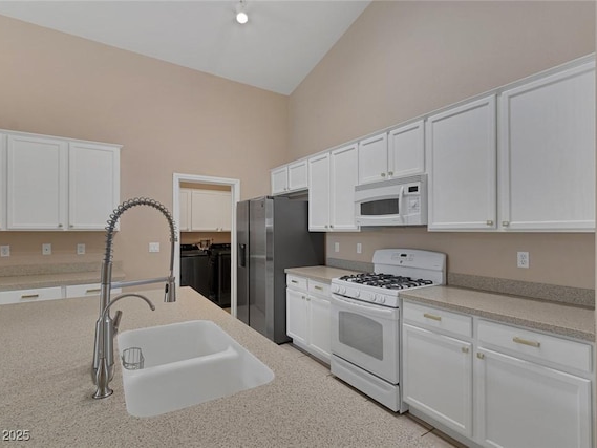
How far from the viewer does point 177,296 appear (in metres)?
2.13

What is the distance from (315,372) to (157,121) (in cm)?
386

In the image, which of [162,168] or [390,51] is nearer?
[390,51]

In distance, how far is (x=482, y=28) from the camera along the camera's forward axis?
2396 mm

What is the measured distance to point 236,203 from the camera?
14.6 feet

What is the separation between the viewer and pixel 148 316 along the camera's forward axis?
164cm

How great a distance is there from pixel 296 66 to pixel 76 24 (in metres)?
2.54

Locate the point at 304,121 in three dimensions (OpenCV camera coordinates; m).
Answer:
(0.10, -1.52, 4.55)

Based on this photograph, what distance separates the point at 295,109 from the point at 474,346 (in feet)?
13.3

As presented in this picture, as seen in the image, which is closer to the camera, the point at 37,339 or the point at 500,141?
the point at 37,339

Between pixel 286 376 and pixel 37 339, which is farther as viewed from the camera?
pixel 37 339

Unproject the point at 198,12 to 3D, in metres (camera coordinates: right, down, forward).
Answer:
(-1.07, -2.28, 3.34)

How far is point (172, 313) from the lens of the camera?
1.70 m

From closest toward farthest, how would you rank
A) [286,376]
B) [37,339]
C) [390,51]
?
[286,376]
[37,339]
[390,51]

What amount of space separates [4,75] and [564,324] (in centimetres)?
497

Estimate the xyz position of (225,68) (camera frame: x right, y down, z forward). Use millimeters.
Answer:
(-995, -2111, 4211)

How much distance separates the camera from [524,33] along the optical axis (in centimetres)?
213

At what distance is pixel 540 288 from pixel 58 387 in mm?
2547

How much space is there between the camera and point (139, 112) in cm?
379

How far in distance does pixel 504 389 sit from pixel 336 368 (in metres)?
1.45

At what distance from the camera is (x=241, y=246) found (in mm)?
4280

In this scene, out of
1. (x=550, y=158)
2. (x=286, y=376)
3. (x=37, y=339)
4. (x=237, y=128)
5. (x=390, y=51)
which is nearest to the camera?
(x=286, y=376)

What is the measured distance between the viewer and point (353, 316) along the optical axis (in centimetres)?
258
